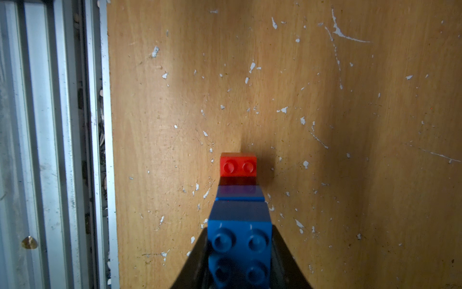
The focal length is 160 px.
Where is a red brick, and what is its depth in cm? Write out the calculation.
Location: (238, 165)
Opposite edges: (220, 164), (256, 164)
Span in the image = 256 - 220 = 36 px
Real span: about 3.0 cm
Depth = focal length * real span / span in the image = 160 * 3.0 / 36 = 13.3 cm
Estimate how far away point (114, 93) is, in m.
0.185
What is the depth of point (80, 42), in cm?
19.4
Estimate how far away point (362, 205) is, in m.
0.206
